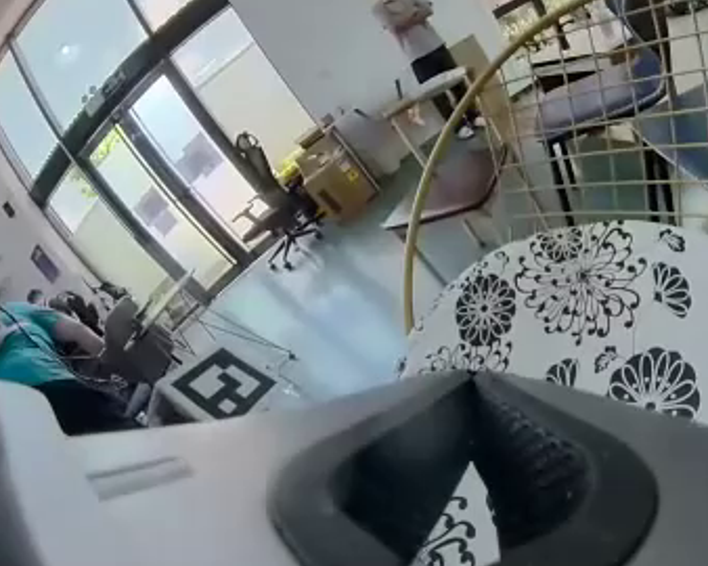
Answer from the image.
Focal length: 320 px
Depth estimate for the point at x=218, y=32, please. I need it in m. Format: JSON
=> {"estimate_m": 2.82}
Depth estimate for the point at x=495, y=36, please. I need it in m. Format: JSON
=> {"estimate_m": 2.56}
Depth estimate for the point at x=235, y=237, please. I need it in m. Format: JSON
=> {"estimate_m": 3.99}
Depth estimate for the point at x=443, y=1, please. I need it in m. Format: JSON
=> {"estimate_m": 2.41}
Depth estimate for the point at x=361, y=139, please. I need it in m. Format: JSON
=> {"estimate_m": 2.87}
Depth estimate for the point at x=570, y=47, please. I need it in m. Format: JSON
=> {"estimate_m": 0.89}
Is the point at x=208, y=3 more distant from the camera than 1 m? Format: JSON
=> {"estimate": true}
